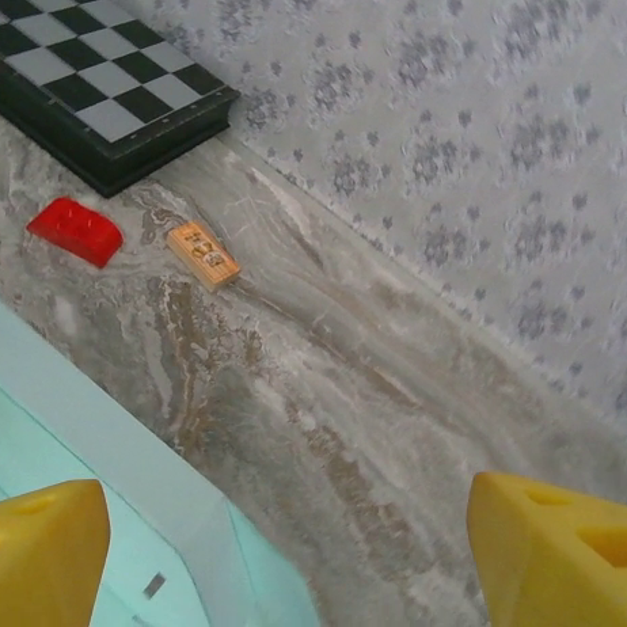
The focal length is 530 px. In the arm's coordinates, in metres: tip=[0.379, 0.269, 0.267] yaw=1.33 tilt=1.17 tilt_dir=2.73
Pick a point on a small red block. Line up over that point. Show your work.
Small red block: at (73, 227)
Where the gripper would land: below the image
Error right in the image ≈ -0.084 m
Error up in the image ≈ 0.265 m
Image right, in the arm's axes = (cos(yaw), sin(yaw)) = (cos(1.33), sin(1.33)) = (0.238, 0.971)
Image up, in the arm's axes = (-sin(yaw), cos(yaw)) = (-0.971, 0.238)
Move = error right · image right + error up · image up = -0.084 · (0.238, 0.971) + 0.265 · (-0.971, 0.238) = (-0.277, -0.018) m
Goal = tip + move = (0.379, 0.269) + (-0.277, -0.018) = (0.102, 0.251) m
Length of the move = √((-0.277)² + (-0.018)²) = 0.278 m
Lined up before the move (within 0.02 m)? 0.278 ≥ 0.02, so no
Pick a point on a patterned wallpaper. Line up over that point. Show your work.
Patterned wallpaper: at (508, 130)
Where the gripper would land: below the image
Error right in the image ≈ 0.227 m
Error up in the image ≈ 0.348 m
Image right, in the arm's axes = (cos(yaw), sin(yaw)) = (cos(1.33), sin(1.33)) = (0.238, 0.971)
Image up, in the arm's axes = (-sin(yaw), cos(yaw)) = (-0.971, 0.238)
Move = error right · image right + error up · image up = 0.227 · (0.238, 0.971) + 0.348 · (-0.971, 0.238) = (-0.284, 0.303) m
Goal = tip + move = (0.379, 0.269) + (-0.284, 0.303) = (0.095, 0.572) m
Length of the move = √((-0.284)² + 0.303²) = 0.415 m
Lined up before the move (within 0.02 m)? 0.415 ≥ 0.02, so no
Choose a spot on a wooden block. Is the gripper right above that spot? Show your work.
Wooden block: at (192, 243)
Where the gripper would land: below the image
Error right in the image ≈ 0.005 m
Error up in the image ≈ 0.281 m
Image right, in the arm's axes = (cos(yaw), sin(yaw)) = (cos(1.33), sin(1.33)) = (0.238, 0.971)
Image up, in the arm's axes = (-sin(yaw), cos(yaw)) = (-0.971, 0.238)
Move = error right · image right + error up · image up = 0.005 · (0.238, 0.971) + 0.281 · (-0.971, 0.238) = (-0.272, 0.072) m
Goal = tip + move = (0.379, 0.269) + (-0.272, 0.072) = (0.107, 0.341) m
Length of the move = √((-0.272)² + 0.072²) = 0.281 m
Lined up (within 0.02 m)? 0.281 ≥ 0.02, so no
